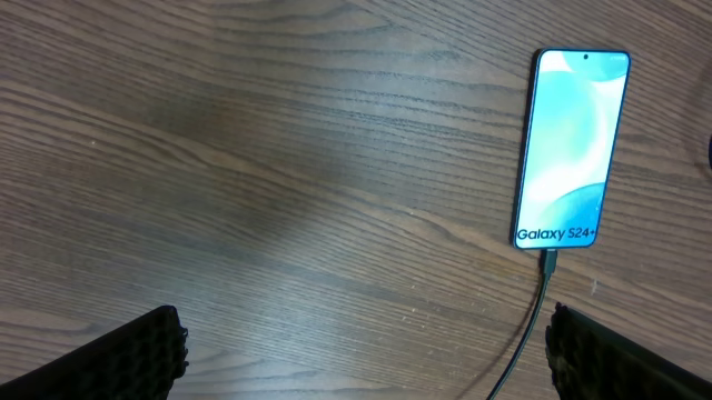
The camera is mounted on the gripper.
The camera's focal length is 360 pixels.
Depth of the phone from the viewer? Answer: It's 269 millimetres away.
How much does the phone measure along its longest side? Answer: Roughly 156 millimetres.
